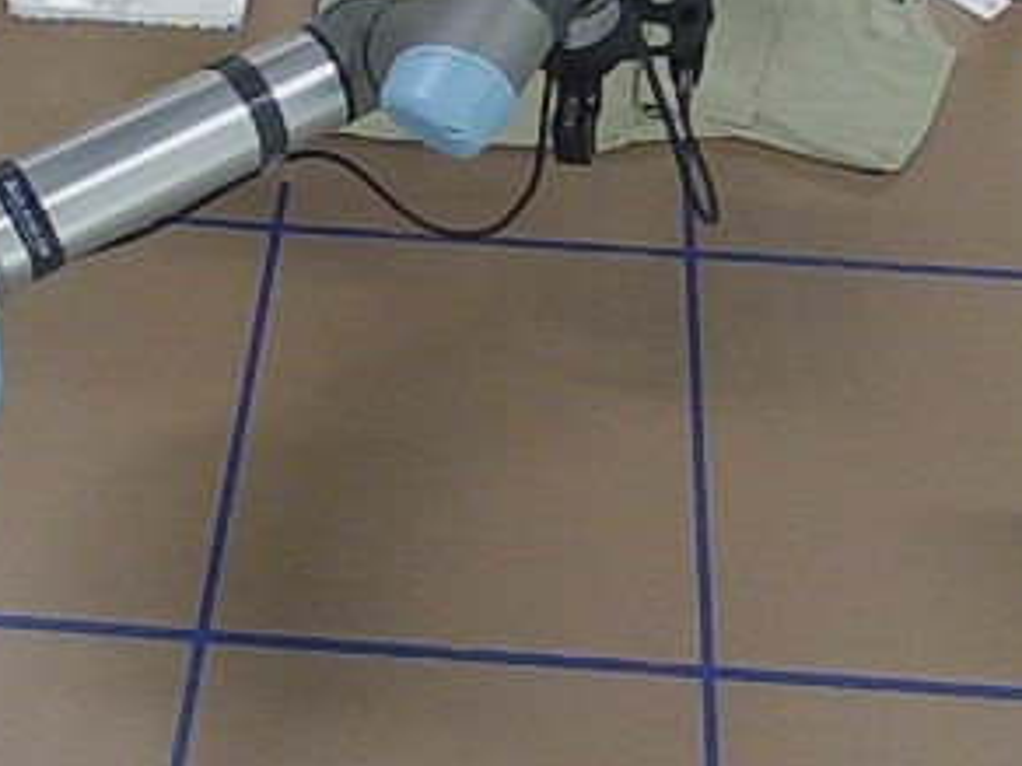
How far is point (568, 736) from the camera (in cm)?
97.9
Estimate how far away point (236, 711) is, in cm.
98.7
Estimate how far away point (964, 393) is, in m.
1.151
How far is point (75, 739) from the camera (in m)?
0.977
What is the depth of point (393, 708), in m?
0.987
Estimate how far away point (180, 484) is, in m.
1.096
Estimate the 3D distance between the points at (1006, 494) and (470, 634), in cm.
46.8
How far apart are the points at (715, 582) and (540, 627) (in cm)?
14.7
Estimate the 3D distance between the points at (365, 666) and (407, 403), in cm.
23.3
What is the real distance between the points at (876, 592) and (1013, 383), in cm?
25.2
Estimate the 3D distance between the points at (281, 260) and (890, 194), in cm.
60.2
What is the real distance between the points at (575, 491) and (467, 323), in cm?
19.2
